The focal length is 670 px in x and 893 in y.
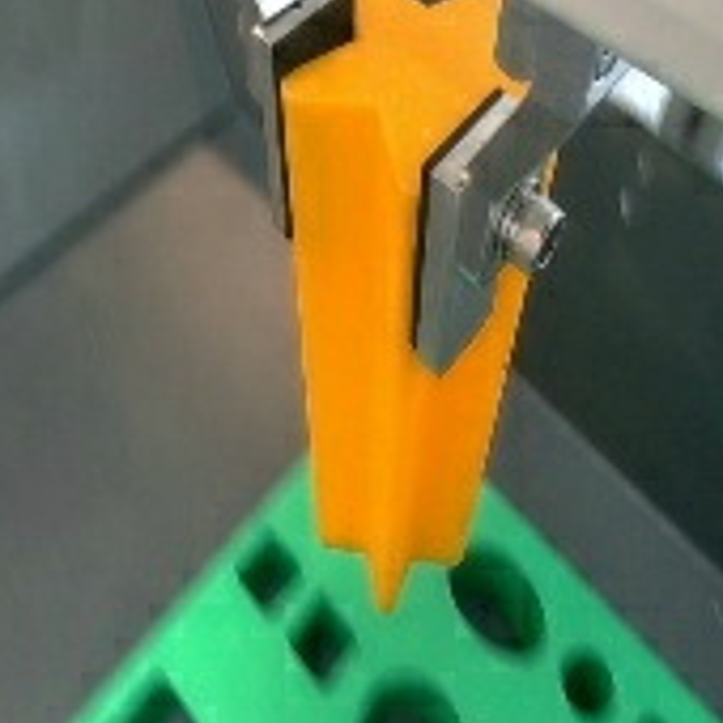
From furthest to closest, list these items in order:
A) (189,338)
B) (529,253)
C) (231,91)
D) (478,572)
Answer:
(231,91) > (189,338) > (478,572) > (529,253)

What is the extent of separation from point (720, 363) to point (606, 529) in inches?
4.33

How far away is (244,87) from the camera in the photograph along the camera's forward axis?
570mm

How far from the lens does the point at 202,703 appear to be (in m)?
0.31

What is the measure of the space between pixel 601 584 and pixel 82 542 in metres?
0.32

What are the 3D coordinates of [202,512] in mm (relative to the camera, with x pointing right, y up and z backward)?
(-100, -71, -410)

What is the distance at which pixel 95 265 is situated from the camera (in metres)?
0.50

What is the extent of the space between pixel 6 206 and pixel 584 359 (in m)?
0.41

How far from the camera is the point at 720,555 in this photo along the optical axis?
0.40 metres

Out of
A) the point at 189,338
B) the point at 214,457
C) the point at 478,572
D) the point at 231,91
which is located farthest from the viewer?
the point at 231,91

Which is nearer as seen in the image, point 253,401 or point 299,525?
point 299,525

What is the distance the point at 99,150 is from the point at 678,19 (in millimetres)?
517

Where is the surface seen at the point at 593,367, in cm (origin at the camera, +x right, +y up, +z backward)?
(14.2, -0.3, -41.2)

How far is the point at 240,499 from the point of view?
41.6 cm

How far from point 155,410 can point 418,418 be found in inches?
12.34

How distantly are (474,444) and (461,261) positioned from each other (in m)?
0.07

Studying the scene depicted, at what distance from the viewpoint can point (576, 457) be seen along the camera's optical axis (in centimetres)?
43.9

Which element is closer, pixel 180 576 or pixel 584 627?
pixel 584 627

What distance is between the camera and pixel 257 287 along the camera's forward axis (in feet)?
1.62

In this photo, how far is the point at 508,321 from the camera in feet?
0.52

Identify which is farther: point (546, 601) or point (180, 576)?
point (180, 576)

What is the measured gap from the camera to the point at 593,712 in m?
0.34

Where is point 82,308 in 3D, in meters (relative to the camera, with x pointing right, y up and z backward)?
(-0.203, 0.029, -0.478)
